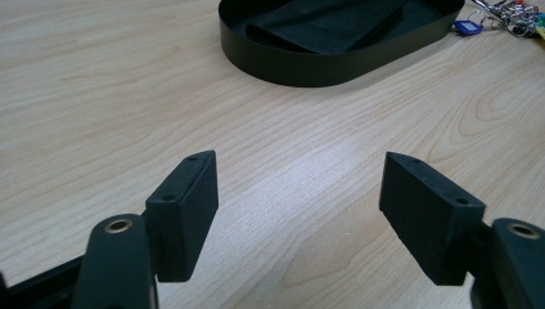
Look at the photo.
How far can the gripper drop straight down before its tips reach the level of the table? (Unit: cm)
5.0
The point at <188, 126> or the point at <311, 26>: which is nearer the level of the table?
point at <188, 126>
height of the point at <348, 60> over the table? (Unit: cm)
2.2
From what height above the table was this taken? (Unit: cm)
14.0
